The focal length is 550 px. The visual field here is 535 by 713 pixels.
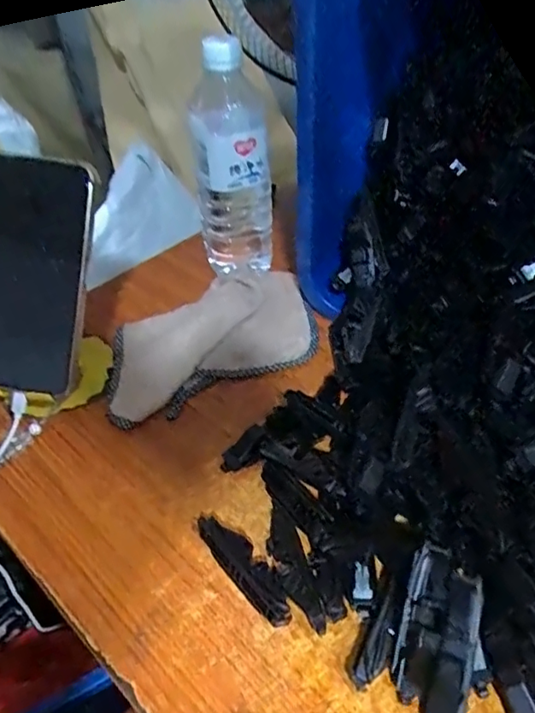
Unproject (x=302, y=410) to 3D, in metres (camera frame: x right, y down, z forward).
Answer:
(0.025, 0.039, 0.395)

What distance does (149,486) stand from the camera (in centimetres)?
38.4

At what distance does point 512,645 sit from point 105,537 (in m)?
0.248

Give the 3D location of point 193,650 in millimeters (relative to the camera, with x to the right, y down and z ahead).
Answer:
(-41, 163, 307)

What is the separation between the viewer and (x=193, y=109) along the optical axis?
18.62 inches

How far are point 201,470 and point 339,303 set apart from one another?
190 mm

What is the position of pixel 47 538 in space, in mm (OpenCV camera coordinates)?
(-146, 121, 368)

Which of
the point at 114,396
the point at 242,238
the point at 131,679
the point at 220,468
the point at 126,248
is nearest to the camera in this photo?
the point at 131,679

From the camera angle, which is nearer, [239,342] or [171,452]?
[171,452]

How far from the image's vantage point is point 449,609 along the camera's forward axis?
0.955ft

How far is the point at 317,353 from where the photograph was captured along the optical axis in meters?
0.478

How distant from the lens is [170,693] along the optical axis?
0.961ft

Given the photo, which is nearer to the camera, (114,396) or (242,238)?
(114,396)

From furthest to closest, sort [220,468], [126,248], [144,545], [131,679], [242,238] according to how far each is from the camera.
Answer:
[126,248]
[242,238]
[220,468]
[144,545]
[131,679]

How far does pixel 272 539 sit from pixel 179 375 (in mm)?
160

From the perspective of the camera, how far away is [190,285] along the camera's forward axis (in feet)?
1.896

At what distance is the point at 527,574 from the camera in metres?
0.296

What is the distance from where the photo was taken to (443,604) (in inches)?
11.52

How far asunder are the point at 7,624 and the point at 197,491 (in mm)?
483

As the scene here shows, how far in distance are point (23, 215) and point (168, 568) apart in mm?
296

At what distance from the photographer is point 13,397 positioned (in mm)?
403

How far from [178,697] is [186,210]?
29.50 inches

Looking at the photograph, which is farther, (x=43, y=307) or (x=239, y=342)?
(x=43, y=307)
